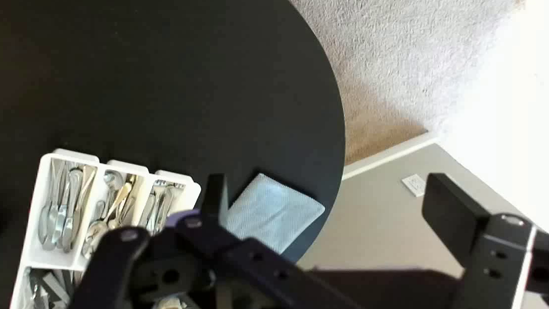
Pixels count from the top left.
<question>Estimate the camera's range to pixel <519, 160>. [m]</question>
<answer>2.327 meters</answer>
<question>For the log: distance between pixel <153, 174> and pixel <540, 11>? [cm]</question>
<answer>195.0 centimeters</answer>
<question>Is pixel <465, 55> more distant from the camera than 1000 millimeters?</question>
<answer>yep</answer>
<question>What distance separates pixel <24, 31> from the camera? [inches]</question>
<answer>21.2 inches</answer>
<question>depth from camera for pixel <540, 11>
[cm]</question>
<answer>176.5 centimeters</answer>
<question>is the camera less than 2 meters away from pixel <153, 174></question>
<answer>yep</answer>
